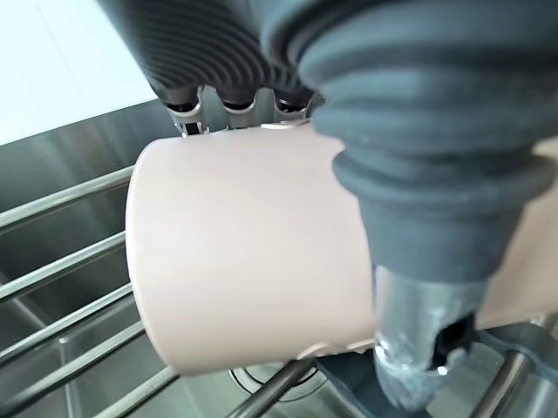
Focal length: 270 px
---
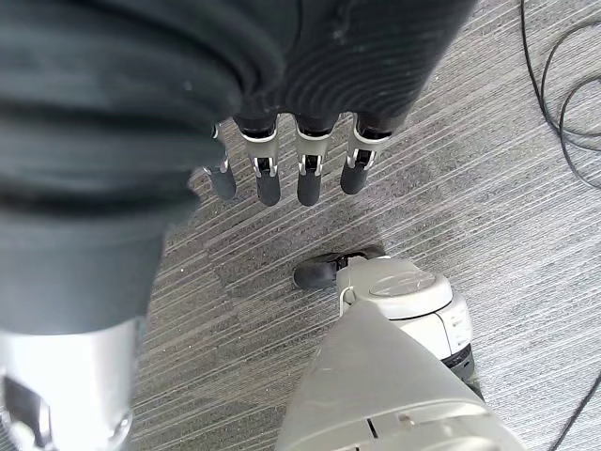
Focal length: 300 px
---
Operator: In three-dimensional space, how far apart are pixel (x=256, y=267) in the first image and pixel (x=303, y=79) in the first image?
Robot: Going straight from pixel (x=256, y=267) in the first image to pixel (x=303, y=79) in the first image covers 0.048 m.
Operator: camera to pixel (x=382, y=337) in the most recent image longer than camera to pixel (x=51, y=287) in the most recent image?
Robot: yes
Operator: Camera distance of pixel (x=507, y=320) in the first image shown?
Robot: The estimated depth of pixel (x=507, y=320) in the first image shown from the camera is 0.082 m.
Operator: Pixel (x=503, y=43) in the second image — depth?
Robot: Along the camera's viewing axis, pixel (x=503, y=43) in the second image is 0.516 m out.
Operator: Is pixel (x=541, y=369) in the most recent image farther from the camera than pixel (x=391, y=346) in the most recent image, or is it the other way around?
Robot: Of pixel (x=541, y=369) in the most recent image and pixel (x=391, y=346) in the most recent image, the one with the larger depth is pixel (x=541, y=369) in the most recent image.
